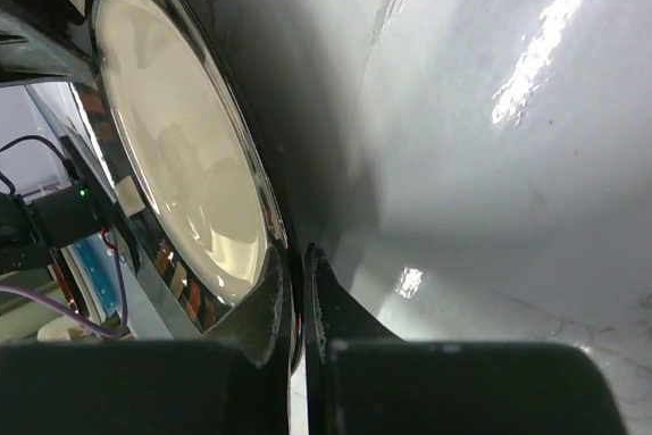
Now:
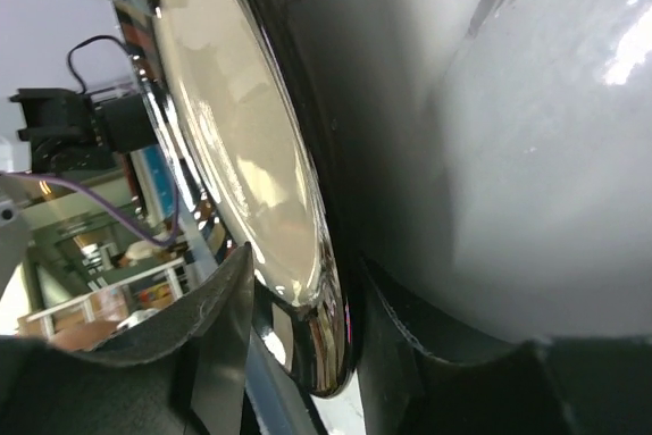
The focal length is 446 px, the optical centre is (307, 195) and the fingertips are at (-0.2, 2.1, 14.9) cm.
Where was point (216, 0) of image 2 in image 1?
[172, 56]
